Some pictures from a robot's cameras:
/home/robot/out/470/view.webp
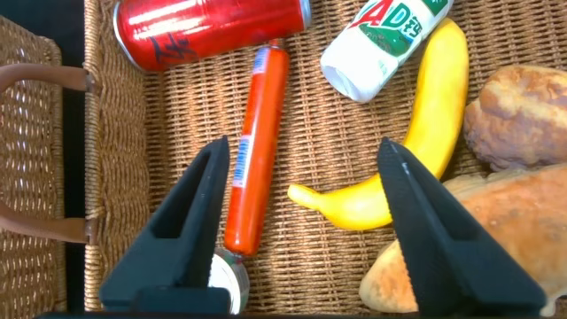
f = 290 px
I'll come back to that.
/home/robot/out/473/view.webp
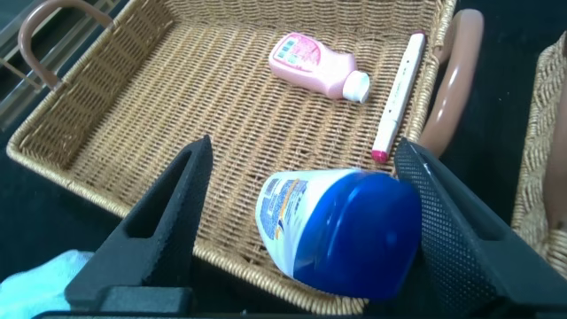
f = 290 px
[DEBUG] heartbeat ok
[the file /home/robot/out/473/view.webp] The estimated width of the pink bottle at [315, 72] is 0.043 meters.
